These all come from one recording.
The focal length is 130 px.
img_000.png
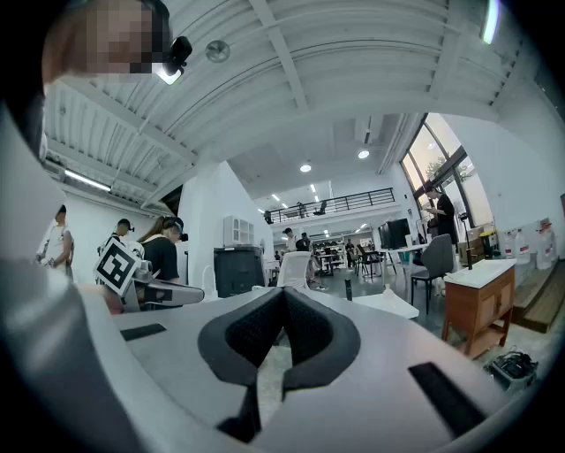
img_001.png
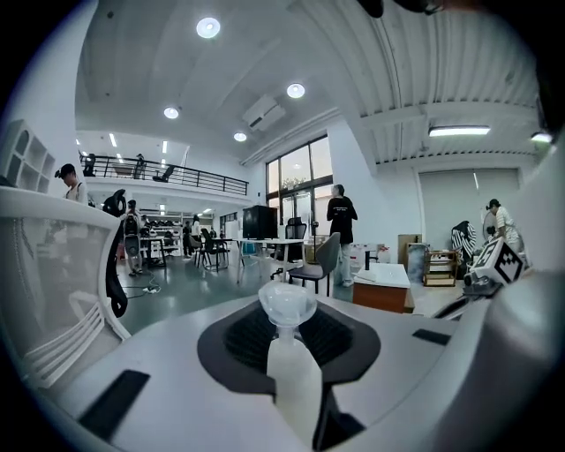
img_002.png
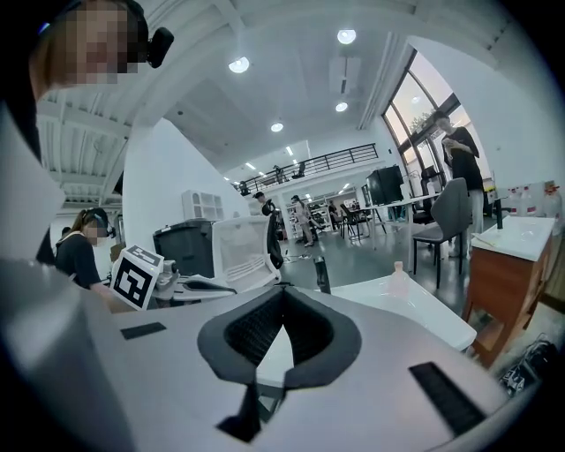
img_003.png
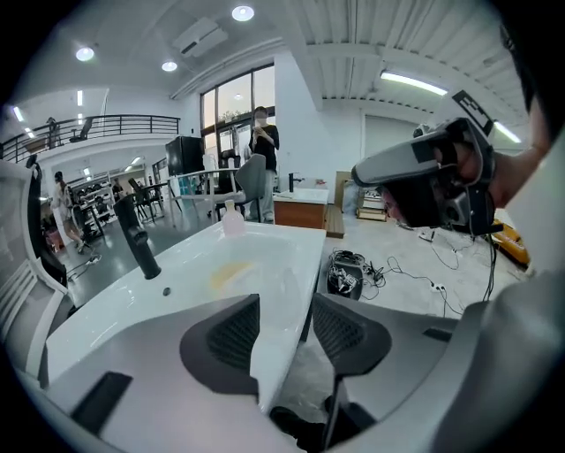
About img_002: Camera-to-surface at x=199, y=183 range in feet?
I'd say 9.5 feet.

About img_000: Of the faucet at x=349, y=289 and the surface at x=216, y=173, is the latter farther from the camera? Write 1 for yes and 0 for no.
1

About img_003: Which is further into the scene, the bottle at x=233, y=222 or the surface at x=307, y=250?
It's the bottle at x=233, y=222.

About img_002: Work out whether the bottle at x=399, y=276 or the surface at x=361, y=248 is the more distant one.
The surface at x=361, y=248 sits farther back.

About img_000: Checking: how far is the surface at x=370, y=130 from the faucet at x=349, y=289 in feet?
Roughly 20.0 feet.

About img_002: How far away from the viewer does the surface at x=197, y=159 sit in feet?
9.6 feet from the camera.

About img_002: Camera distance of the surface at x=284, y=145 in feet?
Roughly 22.1 feet.

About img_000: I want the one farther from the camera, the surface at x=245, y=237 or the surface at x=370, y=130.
The farther one is the surface at x=370, y=130.

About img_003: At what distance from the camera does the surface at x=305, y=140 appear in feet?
It's 10.6 feet away.

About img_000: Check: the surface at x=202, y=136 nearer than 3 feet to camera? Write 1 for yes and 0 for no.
0

